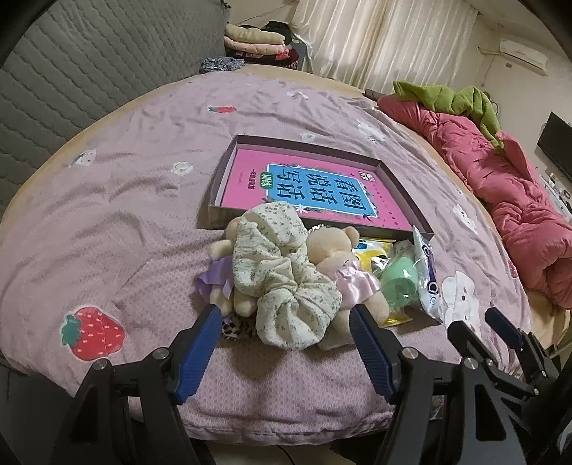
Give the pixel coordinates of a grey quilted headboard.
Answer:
[87, 64]

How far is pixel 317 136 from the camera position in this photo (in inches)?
19.64

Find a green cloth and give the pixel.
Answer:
(456,99)

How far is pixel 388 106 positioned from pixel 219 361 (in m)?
1.259

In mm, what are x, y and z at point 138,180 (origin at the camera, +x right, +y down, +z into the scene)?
(-219, -81, 280)

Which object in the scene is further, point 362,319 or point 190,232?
point 190,232

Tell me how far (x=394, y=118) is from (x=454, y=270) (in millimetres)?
978

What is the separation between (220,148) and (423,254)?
14.61 inches

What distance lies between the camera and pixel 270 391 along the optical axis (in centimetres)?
15.1

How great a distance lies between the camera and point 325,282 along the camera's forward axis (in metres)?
0.152

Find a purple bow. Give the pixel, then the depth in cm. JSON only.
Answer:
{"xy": [221, 282], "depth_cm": 16.4}

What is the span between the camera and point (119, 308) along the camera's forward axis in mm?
166

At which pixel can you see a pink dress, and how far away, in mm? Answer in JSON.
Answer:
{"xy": [349, 263], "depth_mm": 184}

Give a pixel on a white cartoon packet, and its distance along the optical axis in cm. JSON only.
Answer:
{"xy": [426, 271], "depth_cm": 21.2}

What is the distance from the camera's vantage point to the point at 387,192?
1.302 feet

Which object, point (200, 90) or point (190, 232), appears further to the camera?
point (200, 90)

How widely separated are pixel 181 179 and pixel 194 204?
6.1cm

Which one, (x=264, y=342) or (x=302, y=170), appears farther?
(x=302, y=170)

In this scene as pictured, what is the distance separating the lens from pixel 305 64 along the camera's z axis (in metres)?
2.203

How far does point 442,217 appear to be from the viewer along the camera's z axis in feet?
1.274

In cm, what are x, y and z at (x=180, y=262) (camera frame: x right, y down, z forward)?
(-10.6, 2.9, 21.0)

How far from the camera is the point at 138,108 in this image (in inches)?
18.11

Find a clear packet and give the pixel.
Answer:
(397,282)
